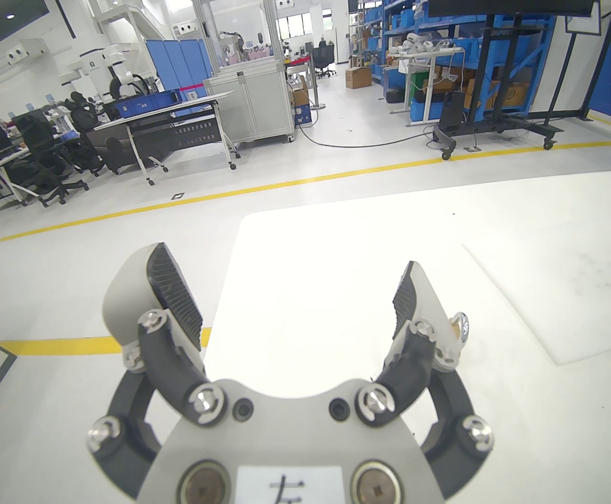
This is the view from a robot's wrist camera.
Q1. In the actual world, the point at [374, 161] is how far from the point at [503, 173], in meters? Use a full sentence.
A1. The estimated distance from the point at [503, 173] to the point at [374, 161] is 1.05 metres.

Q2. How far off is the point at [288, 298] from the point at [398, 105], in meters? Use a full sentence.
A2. The actual distance between the point at [398, 105] and the point at [288, 298] is close to 4.31 metres.

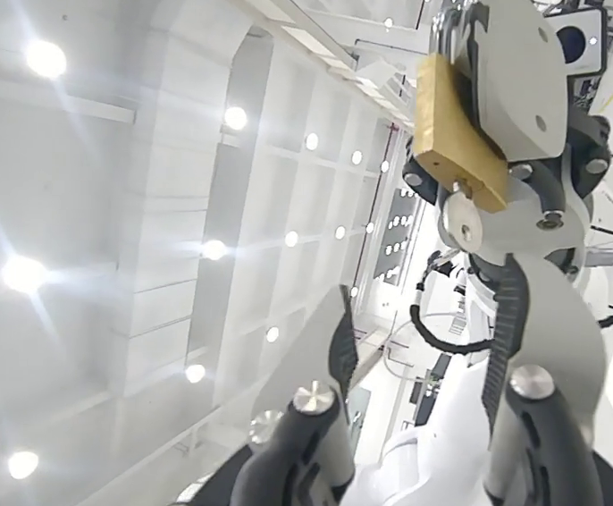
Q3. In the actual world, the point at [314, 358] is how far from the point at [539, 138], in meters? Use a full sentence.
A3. The estimated distance from the point at [539, 138] to the point at [314, 358] is 0.13 metres.

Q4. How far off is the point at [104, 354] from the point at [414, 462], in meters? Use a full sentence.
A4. The actual distance between the point at [414, 462] and the point at [104, 354] is close to 4.89 metres.

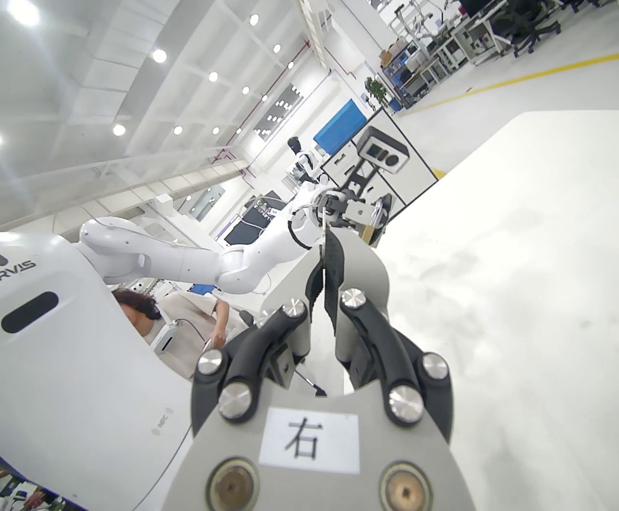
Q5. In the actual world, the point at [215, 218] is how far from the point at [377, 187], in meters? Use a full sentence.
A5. The estimated distance from the point at [377, 187] to the point at [215, 218] is 5.93 metres.

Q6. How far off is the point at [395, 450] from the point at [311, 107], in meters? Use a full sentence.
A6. The actual distance between the point at [311, 107] and the point at [395, 450] is close to 7.44 metres.

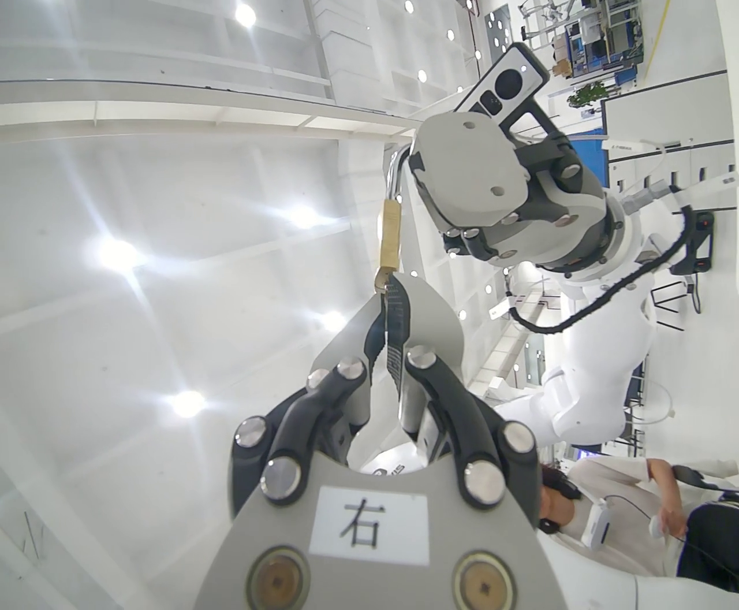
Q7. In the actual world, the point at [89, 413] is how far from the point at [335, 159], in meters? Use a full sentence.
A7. The estimated distance from the point at [335, 159] to the point at [89, 413] is 3.60 metres.

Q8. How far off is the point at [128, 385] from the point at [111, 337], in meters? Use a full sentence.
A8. The actual distance between the point at [111, 337] and the point at [128, 385] is close to 0.41 metres.

